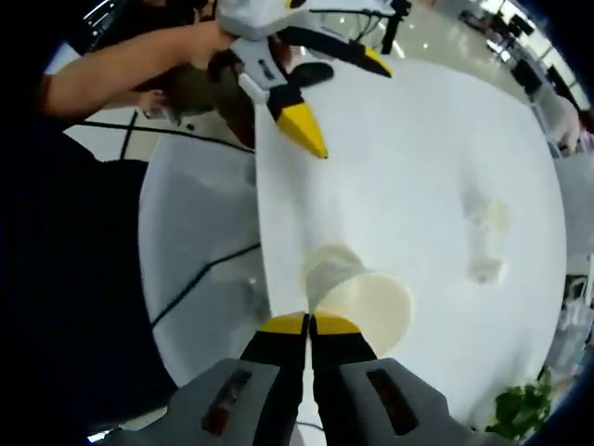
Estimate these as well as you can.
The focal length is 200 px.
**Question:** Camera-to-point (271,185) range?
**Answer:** It's about 321 millimetres away.

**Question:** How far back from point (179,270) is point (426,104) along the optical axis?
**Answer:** My estimate is 113 millimetres.

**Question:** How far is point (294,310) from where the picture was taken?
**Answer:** Estimated at 297 millimetres.

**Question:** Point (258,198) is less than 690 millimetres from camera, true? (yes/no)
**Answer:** yes

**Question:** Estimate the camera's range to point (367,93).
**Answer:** Point (367,93) sits about 331 millimetres away.

